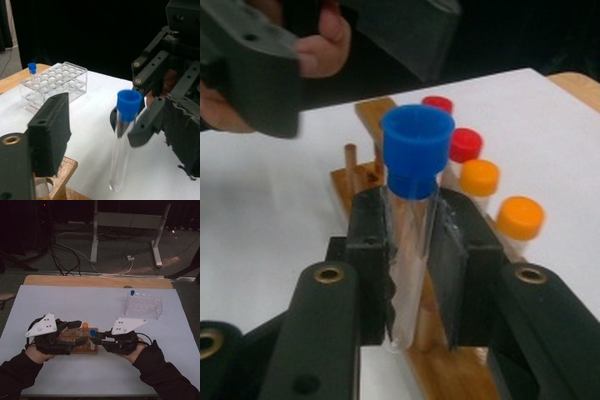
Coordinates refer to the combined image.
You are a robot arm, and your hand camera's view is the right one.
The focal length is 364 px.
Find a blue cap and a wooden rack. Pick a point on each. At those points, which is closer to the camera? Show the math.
Blue cap: at (417, 150), depth ≈ 6.5 cm
Wooden rack: at (364, 114), depth ≈ 31.8 cm
Comparison: 6.5 < 31.8
Closer: blue cap
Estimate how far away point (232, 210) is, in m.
0.35
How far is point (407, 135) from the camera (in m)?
0.07
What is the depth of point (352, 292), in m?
0.06
